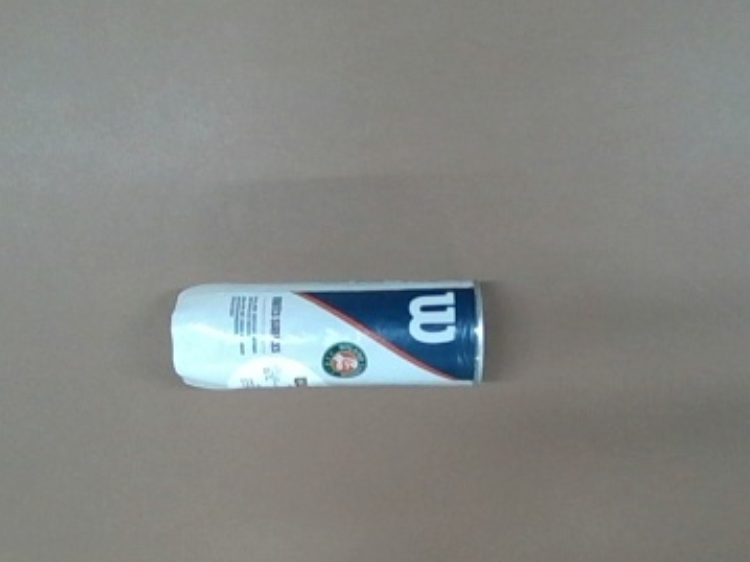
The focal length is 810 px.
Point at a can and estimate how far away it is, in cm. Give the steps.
Position in the image: (387, 331)
Endpoints: (172, 336), (483, 332)
Apparent span = √((483 − 172)² + (336 − 332)²) = 311 px
Physical span ≈ 20.8 cm
Depth = focal length × physical span ÷ apparent span = 810 × 20.8 ÷ 311 = 54.2 cm
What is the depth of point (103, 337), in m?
0.616
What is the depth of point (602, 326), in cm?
62.1
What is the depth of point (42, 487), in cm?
63.5
